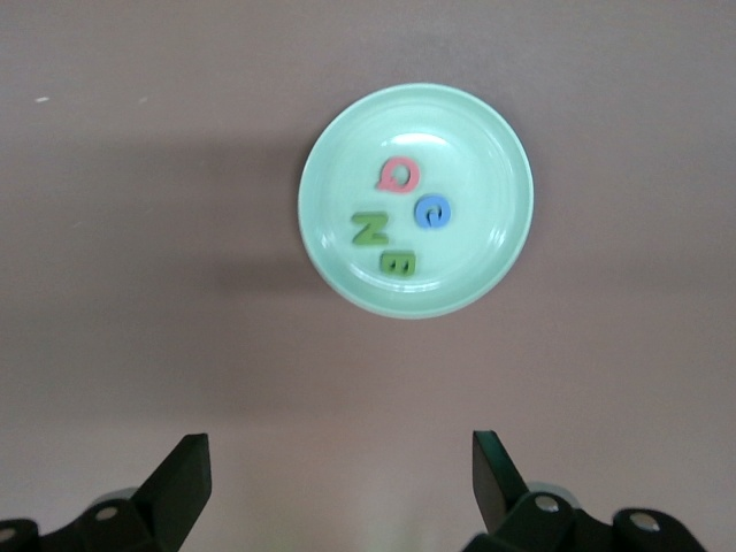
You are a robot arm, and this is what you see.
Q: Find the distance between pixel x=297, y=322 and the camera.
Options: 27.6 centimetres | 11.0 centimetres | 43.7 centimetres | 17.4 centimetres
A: 43.7 centimetres
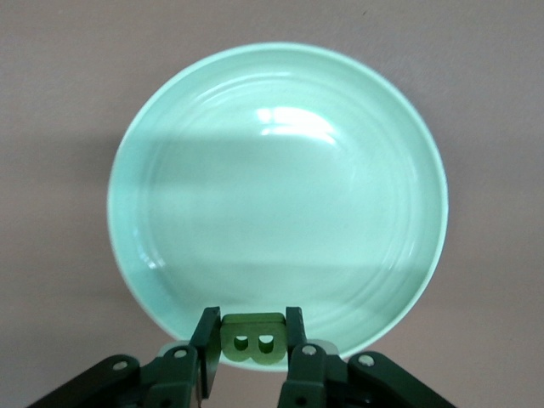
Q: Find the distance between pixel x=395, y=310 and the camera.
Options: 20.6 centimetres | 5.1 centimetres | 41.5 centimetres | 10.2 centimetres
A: 20.6 centimetres
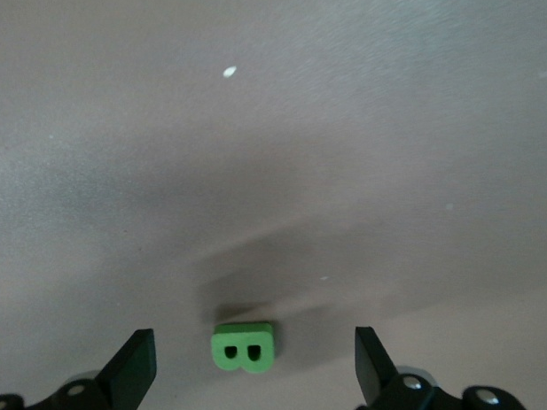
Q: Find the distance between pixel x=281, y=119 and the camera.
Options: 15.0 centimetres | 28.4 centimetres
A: 15.0 centimetres
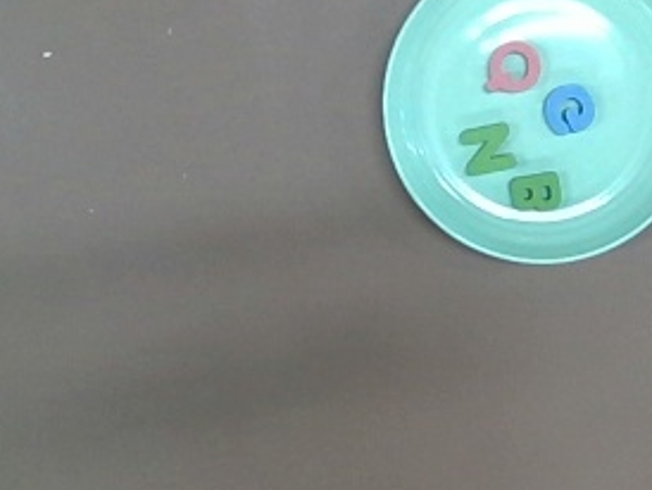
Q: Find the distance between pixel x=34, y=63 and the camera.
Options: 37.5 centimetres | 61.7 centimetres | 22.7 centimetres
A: 61.7 centimetres
